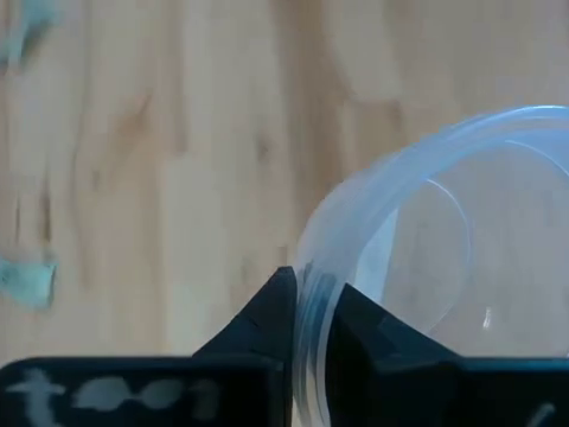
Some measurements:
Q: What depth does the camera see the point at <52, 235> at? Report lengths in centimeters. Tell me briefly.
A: Looks like 25.5 cm.
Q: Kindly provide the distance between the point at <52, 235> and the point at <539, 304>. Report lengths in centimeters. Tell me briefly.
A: Roughly 32.0 cm.
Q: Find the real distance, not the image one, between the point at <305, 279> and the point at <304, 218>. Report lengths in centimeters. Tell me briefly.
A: It comes to 16.4 cm.
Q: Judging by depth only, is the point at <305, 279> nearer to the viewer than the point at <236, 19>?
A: Yes.
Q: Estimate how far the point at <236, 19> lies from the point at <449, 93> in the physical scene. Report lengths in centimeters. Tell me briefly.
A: roughly 16.7 cm
